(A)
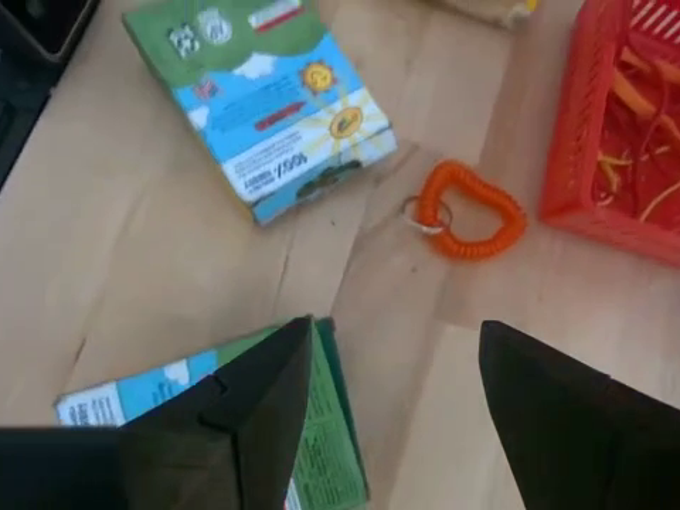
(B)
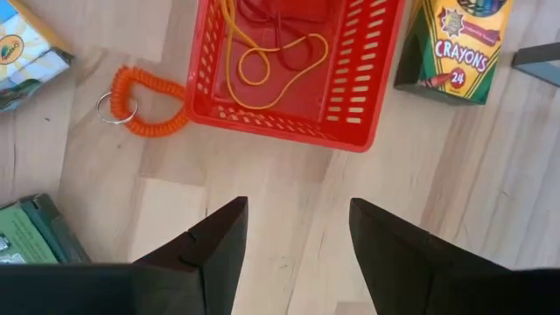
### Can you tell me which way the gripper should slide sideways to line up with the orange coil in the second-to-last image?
Right

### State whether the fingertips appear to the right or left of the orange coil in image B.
Right

